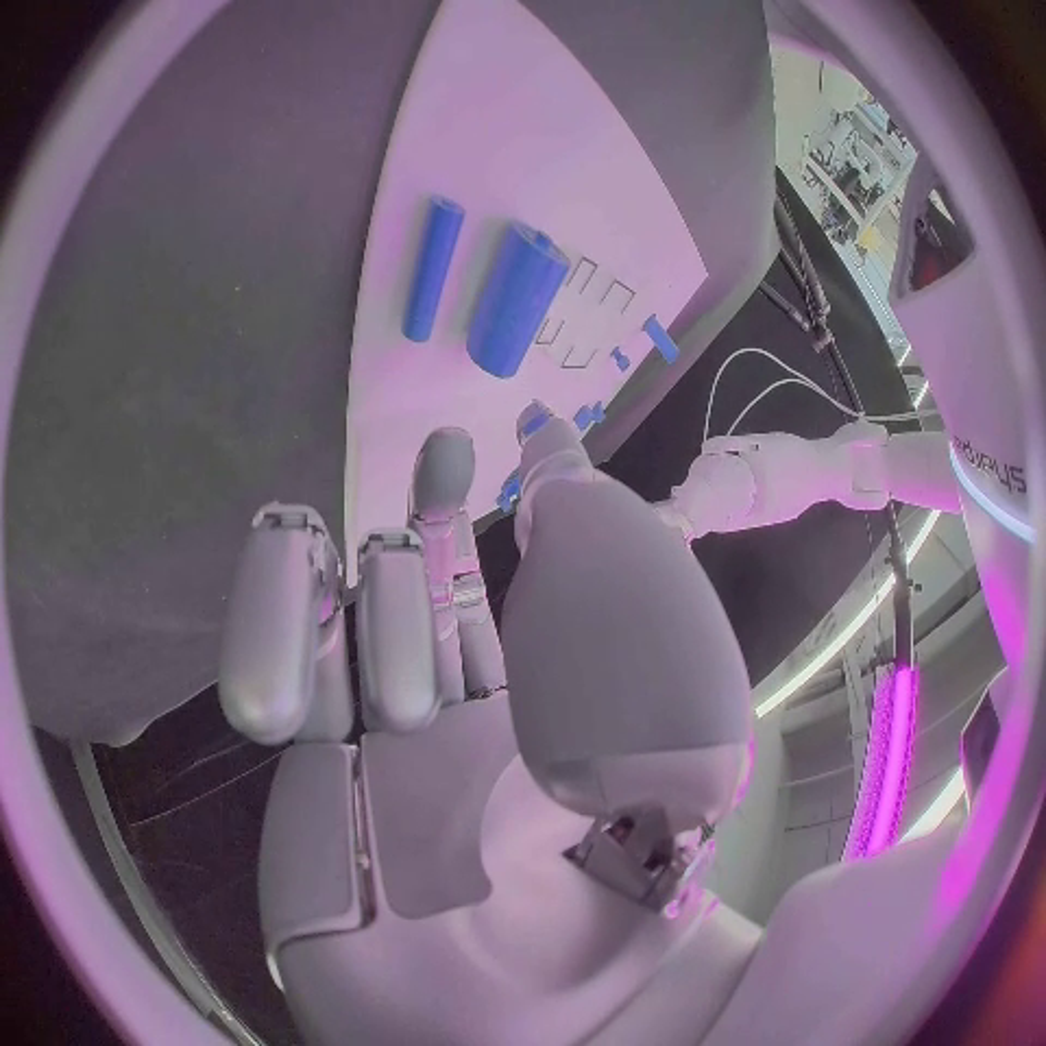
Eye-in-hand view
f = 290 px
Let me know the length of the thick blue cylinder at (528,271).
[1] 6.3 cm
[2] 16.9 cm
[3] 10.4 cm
1
